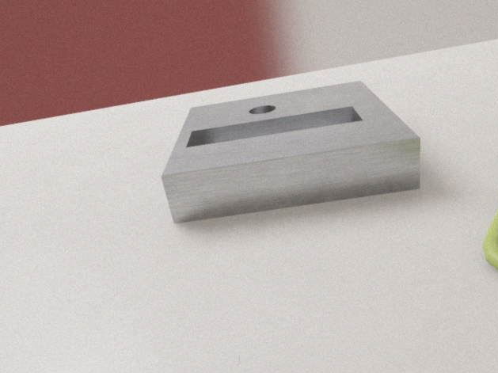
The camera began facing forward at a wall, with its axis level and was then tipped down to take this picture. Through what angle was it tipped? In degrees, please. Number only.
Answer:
25
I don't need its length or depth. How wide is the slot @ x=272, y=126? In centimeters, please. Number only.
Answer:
3.1
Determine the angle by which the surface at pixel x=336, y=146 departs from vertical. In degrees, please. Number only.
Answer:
88
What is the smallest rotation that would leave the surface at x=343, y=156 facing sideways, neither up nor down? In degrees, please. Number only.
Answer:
0
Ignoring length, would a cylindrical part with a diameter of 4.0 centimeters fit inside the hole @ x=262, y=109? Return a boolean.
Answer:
False
